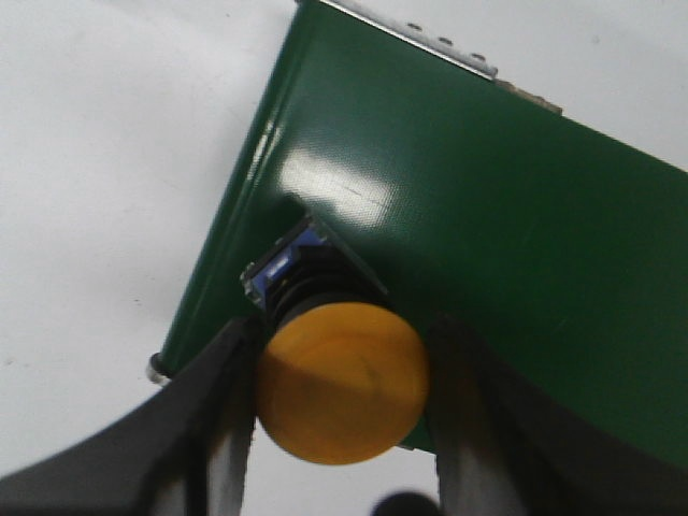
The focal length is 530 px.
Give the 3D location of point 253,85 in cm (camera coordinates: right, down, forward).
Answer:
(-4.4, -7.2, 25.6)

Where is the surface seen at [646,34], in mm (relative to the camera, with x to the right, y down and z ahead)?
(161, -106, 283)

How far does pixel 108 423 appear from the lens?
0.271 meters

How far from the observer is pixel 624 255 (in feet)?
0.733

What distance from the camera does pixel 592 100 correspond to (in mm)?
283

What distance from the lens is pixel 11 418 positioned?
263 millimetres

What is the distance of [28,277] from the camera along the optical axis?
0.254m

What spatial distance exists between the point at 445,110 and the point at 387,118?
0.90 inches

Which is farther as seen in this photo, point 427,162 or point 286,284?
point 427,162

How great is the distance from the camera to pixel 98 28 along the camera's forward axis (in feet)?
0.797

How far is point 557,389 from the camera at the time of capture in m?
0.228

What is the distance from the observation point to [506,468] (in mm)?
80

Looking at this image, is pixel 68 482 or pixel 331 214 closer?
pixel 68 482

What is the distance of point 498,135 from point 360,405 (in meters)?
0.134

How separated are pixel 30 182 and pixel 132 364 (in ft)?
0.330

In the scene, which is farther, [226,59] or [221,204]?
[226,59]

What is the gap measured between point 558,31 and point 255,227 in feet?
0.633
